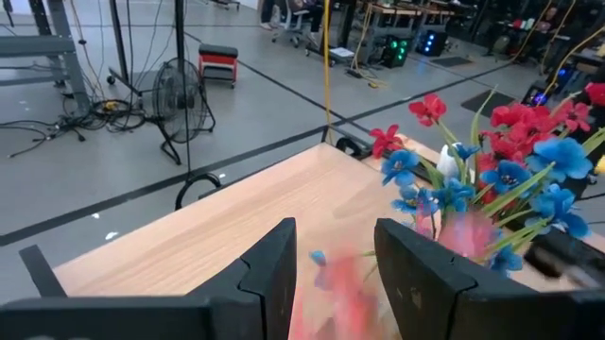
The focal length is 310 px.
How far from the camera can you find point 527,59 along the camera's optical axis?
5.12 meters

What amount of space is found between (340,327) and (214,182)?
1533 mm

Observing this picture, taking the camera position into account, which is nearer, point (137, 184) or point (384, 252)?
point (384, 252)

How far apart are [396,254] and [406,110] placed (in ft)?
11.48

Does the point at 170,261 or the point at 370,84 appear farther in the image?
the point at 370,84

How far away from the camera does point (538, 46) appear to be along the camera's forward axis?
16.178 ft

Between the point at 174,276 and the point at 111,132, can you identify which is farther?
the point at 111,132

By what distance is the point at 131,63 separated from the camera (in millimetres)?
2671

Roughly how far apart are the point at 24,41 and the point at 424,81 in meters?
4.15

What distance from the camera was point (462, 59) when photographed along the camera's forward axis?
5.30 metres

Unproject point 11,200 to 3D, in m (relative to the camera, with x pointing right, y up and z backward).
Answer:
(-1.449, -0.135, -1.498)

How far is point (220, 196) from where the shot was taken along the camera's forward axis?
1.194ft

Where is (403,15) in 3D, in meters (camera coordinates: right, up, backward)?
(1.392, 2.239, -4.308)

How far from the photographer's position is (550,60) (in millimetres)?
4798

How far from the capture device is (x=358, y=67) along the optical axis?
4197 millimetres

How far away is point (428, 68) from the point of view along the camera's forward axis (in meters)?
4.85

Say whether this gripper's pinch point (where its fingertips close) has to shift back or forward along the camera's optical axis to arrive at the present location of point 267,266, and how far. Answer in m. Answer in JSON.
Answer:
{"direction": "back", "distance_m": 0.040}

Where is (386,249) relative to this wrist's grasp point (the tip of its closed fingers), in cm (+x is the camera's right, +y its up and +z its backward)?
(1.5, -0.4, 1.6)

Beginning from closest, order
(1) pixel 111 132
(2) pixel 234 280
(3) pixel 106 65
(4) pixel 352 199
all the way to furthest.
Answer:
(2) pixel 234 280, (4) pixel 352 199, (1) pixel 111 132, (3) pixel 106 65

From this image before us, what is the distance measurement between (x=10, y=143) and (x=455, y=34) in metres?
6.08

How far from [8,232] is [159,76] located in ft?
3.42

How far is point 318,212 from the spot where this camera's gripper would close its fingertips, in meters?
0.27

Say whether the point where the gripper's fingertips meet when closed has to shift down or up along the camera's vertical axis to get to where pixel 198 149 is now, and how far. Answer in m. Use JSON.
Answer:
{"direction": "up", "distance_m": 0.182}

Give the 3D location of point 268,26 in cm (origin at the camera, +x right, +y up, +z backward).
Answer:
(-60.3, 245.0, -509.4)

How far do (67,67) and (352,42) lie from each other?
3.44 meters

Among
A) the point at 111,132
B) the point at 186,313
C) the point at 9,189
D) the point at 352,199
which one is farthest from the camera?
the point at 111,132

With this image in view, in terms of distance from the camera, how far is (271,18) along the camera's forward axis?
15.916 feet
